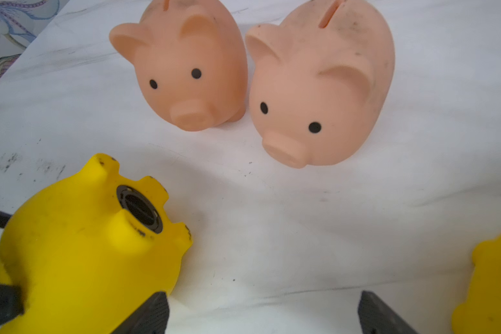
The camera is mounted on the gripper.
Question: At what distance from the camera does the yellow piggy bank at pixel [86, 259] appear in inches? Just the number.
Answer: 4.6

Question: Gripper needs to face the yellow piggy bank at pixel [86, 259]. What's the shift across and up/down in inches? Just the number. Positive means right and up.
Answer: -3.8, 0.0

